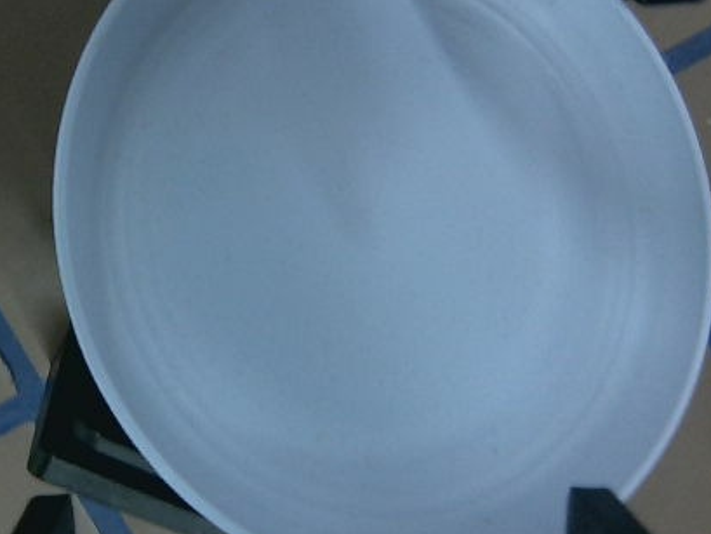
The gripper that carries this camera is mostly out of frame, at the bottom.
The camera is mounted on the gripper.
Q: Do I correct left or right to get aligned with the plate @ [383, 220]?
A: Easy: right.
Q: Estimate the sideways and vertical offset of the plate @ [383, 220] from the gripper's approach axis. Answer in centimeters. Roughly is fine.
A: You'd move 3 centimeters right and 5 centimeters up.
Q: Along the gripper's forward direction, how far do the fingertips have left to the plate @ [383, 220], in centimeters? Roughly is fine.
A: About 10 centimeters, forward only.
